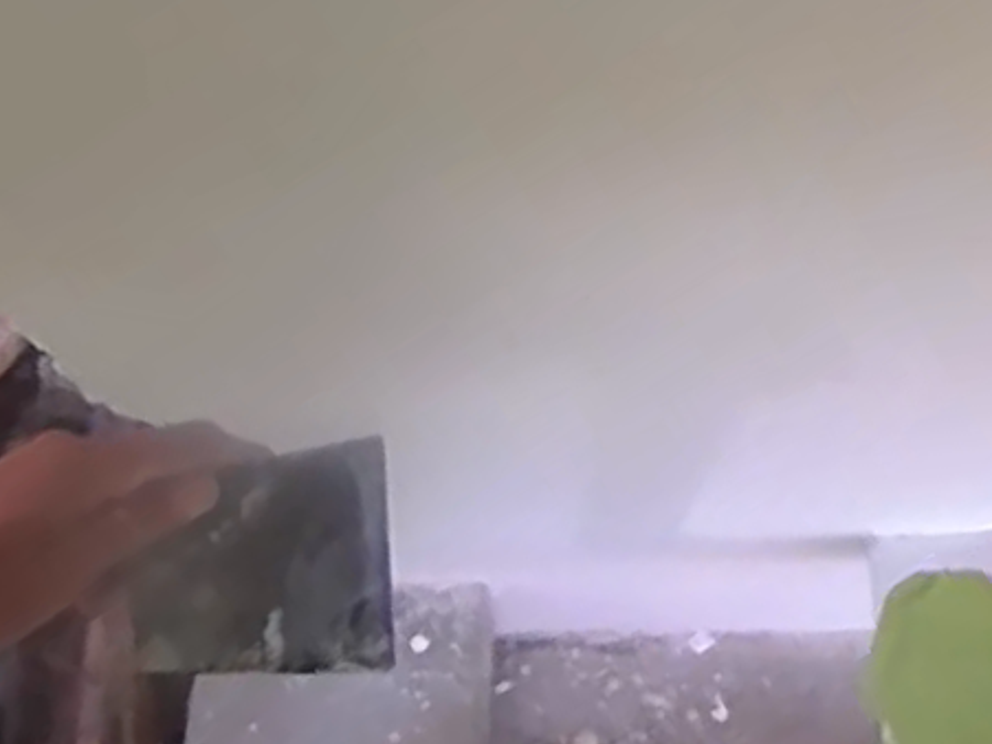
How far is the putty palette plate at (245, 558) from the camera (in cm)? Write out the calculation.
Edges: (123, 583), (392, 583)
Physical size ≈ 10.6 cm
Size in the image = 392 − 123 = 269 px
Focal length ≈ 1270 px
Depth = focal length × physical size / size in the image = 1270 × 10.6 / 269 = 50.0 cm
